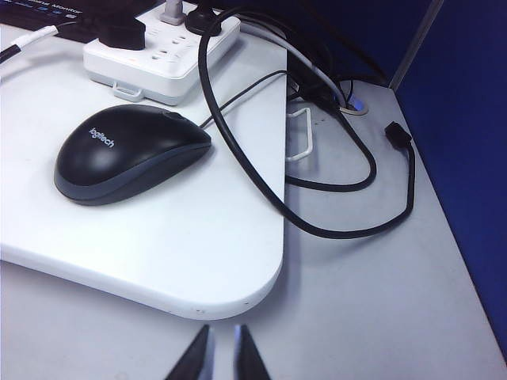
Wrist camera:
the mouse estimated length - 95 mm.
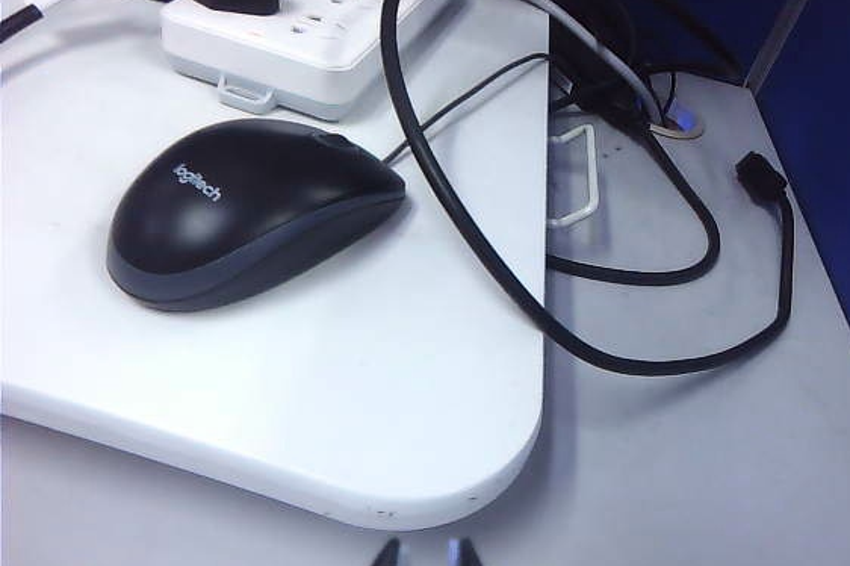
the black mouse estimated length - 95 mm.
